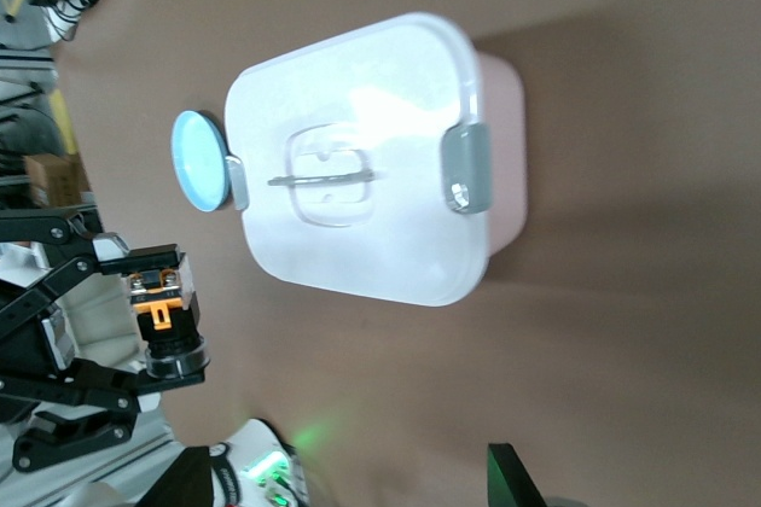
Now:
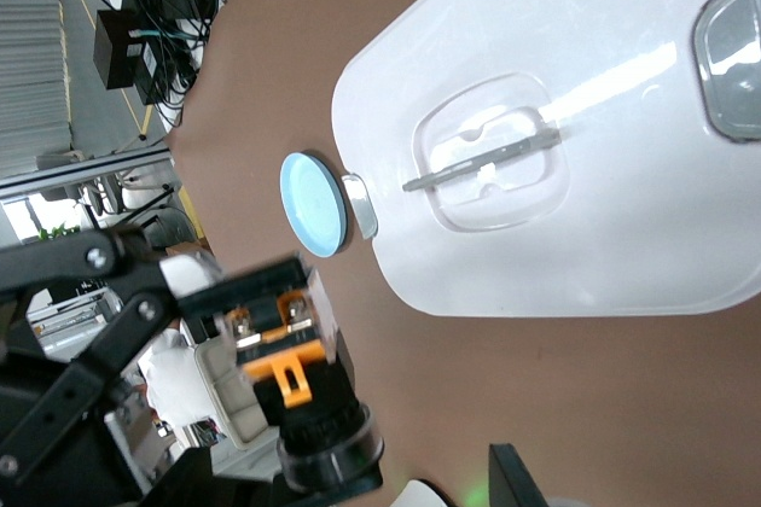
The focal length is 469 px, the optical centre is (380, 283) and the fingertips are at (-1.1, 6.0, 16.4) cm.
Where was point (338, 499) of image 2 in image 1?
[177, 385]
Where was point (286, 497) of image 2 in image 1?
[146, 381]
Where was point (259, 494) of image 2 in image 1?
[129, 379]
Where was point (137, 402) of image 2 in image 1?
[59, 315]
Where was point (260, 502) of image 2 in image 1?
[129, 383]
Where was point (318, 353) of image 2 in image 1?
[178, 304]
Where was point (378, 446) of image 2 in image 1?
[206, 359]
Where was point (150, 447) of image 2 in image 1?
[64, 341]
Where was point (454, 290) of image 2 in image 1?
[297, 264]
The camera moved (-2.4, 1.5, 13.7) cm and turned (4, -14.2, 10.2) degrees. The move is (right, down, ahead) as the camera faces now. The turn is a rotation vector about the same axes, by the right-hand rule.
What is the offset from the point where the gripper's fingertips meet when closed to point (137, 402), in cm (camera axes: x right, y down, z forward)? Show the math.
Match in image 1: (59, 315)
Lens distortion: small
With the camera's turn undone = (59, 315) rotated by (-4, 14.2, -10.2) degrees = (217, 383)
Shift in x = 217 - 137 = 80 px
Pixels from centre = 217 - 380 = -163 px
Depth = (focal length * move right - pixels from centre * move ahead) / shift = (469 * (-2.4) - (-163) * 13.7) / 80 = (-1125.6 - (-2233.1)) / 80 = 1107.5 / 80 = 13.8 cm
Right of the camera = (x - centre x) * depth / focal length = (137 - 380) * 13.8 / 469 = -7.2 cm
Down from the camera = (y - centre y) * depth / focal length = (402 - 283) * 13.8 / 469 = 3.5 cm
Offset = (right, down, depth) - fingertips = (-7.2, 3.5, 13.8) - (-1.1, 6.0, 16.4) = (-6.1, -2.5, -2.6) cm
If I closed now, would that point be between the fingertips? no
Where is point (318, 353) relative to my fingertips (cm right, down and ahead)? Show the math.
Match in image 1: (178, 304)
Lens distortion: too large to triangulate
Depth ~ 13.2 cm
Right of the camera = (x - centre x) * depth / focal length = (318 - 380) * 13.2 / 469 = -1.7 cm
Down from the camera = (y - centre y) * depth / focal length = (353 - 283) * 13.2 / 469 = 2.0 cm
Offset = (right, down, depth) - fingertips = (-1.7, 2.0, 13.2) - (-1.1, 6.0, 16.4) = (-0.6, -4.0, -3.2) cm
If I closed now, would that point be between the fingertips? no
